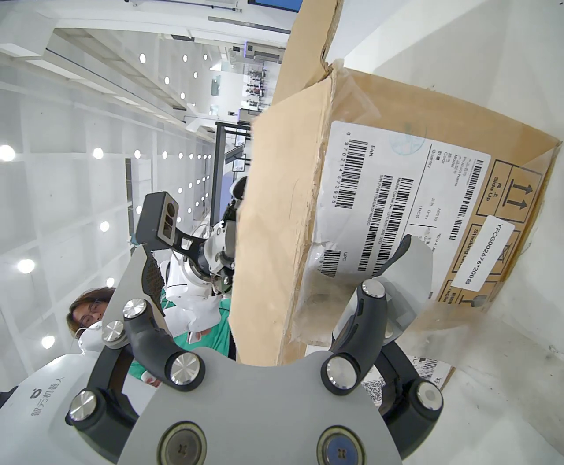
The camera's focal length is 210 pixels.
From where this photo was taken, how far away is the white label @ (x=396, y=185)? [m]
The camera is 0.108 m from the white label @ (x=396, y=185).

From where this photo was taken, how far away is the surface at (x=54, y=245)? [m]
The camera is 3.053 m from the surface at (x=54, y=245).

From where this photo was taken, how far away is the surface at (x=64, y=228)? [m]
The camera is 3.190 m from the surface at (x=64, y=228).

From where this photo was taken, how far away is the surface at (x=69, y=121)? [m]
The camera is 3.048 m from the surface at (x=69, y=121).

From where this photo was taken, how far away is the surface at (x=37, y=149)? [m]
The camera is 2.669 m from the surface at (x=37, y=149).

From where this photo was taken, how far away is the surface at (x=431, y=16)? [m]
The camera is 0.208 m from the surface at (x=431, y=16).

